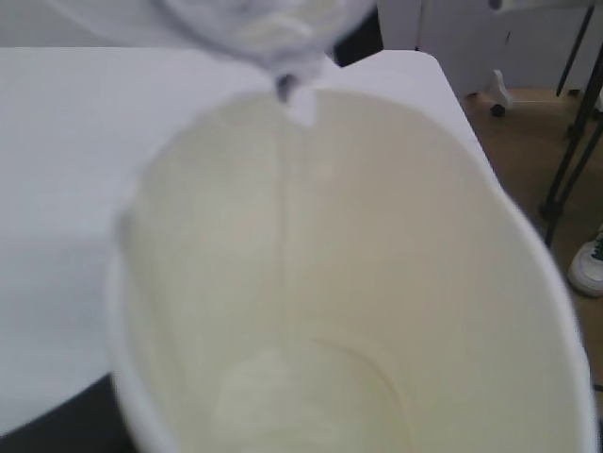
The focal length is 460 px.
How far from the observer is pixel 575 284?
1189 millimetres

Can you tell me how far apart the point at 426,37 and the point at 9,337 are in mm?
1778

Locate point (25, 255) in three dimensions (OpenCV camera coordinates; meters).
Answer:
(-0.160, 0.026, 0.271)

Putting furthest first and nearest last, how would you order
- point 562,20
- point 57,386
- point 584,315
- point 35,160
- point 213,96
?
point 562,20
point 584,315
point 213,96
point 35,160
point 57,386

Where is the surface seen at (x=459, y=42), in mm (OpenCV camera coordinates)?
(603, -642, 1785)

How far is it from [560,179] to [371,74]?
1116 mm

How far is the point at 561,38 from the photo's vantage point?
6.037ft

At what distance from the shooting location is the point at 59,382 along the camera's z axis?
0.210 m

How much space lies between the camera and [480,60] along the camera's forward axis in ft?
6.094

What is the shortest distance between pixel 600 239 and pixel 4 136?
1299 millimetres

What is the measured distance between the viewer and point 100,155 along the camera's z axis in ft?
1.159

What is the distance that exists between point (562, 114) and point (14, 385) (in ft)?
6.785

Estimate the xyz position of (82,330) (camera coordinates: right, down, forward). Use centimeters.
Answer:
(-10.9, 5.9, 23.2)

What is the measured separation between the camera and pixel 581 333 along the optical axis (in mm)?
1100

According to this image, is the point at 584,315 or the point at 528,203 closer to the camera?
the point at 584,315

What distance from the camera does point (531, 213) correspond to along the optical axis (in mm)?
1408

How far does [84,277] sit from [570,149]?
1420 mm

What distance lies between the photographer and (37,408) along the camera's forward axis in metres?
0.201

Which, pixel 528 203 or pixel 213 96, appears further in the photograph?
pixel 528 203

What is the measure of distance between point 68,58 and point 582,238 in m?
1.354

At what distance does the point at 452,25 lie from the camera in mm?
1731

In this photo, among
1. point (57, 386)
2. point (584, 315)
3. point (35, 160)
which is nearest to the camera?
point (57, 386)

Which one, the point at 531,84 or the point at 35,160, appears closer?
the point at 35,160
